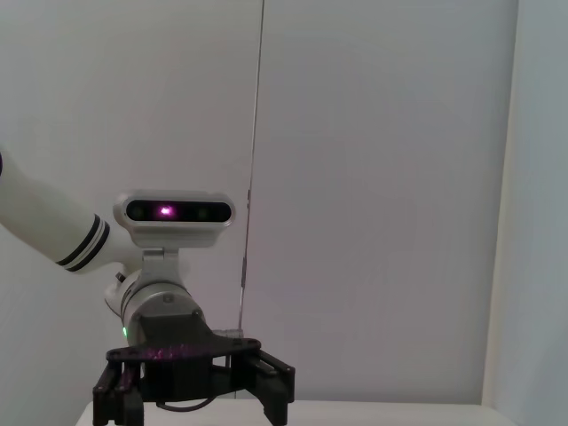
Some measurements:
Range to point (203, 116)?
[a] 240 cm
[b] 72 cm
[c] 161 cm
[d] 108 cm
Answer:
b
what is distance between point (481, 375) and point (464, 342)
[a] 11 cm
[b] 6 cm
[c] 3 cm
[d] 2 cm
Answer:
b
Judging from the image, how far is point (122, 160) from point (358, 231)?
[a] 9 cm
[b] 5 cm
[c] 17 cm
[d] 34 cm
Answer:
d
Compute the depth of point (358, 231) in camera coordinates.
[a] 40 cm
[b] 76 cm
Answer:
b
